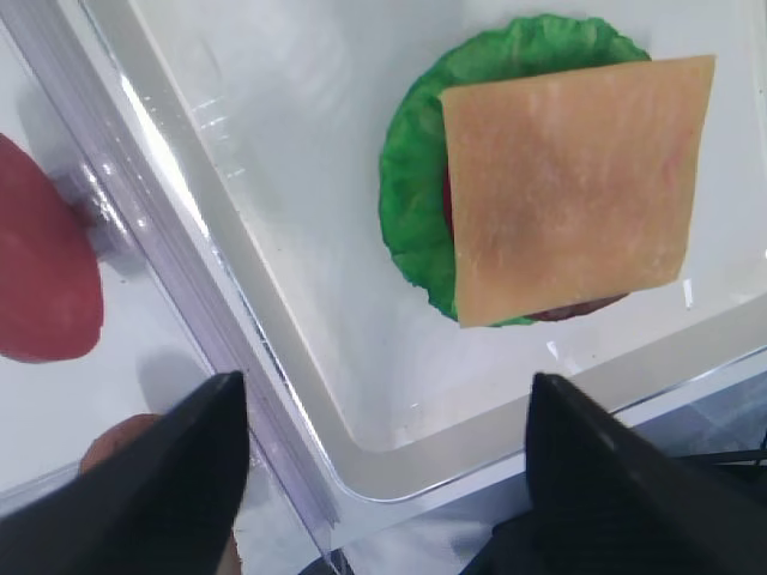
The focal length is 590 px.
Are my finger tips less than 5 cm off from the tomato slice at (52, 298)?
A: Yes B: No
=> B
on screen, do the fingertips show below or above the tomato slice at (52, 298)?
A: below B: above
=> A
